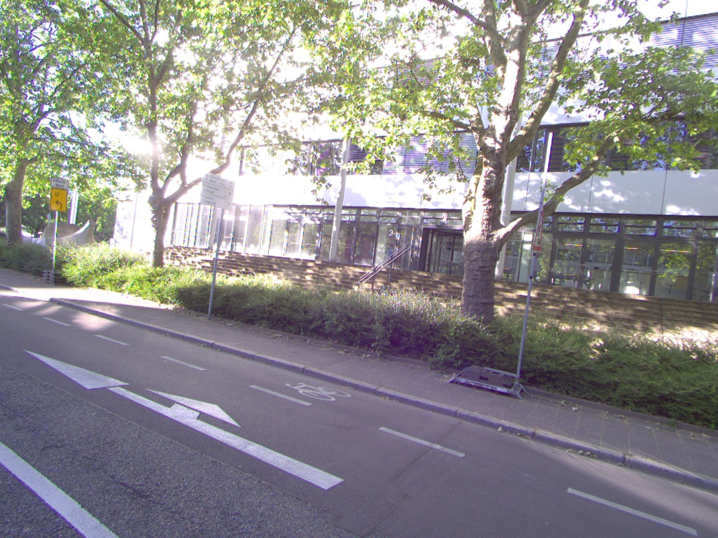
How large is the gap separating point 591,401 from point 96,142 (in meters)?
23.0

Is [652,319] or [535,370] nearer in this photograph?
[535,370]

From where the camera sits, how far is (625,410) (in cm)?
689

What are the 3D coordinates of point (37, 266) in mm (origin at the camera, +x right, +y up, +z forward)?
(-11794, 90, 15810)

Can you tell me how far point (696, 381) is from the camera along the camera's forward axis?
6.96 metres

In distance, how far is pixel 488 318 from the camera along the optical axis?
8.69m

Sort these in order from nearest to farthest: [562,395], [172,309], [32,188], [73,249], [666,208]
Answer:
[562,395]
[172,309]
[73,249]
[666,208]
[32,188]

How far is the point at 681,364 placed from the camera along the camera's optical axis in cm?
744

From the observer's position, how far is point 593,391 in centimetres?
724

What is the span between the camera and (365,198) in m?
24.3

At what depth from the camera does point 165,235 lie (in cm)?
1396

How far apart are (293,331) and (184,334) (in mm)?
2407

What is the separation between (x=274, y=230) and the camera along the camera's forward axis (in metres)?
28.1

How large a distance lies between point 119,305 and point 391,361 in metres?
7.99

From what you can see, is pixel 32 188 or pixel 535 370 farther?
pixel 32 188

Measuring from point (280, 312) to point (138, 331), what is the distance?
10.2 ft

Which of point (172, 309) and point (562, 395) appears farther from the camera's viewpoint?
point (172, 309)

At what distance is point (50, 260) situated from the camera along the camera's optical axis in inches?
613

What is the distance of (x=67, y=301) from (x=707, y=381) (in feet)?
45.9

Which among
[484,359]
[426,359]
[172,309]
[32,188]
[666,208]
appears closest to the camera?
[484,359]

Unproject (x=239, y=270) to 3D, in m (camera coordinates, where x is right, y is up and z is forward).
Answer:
(-5.67, -0.05, 20.78)

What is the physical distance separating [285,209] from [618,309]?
1994cm

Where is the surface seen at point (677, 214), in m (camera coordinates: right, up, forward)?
(12.15, 1.98, 17.47)
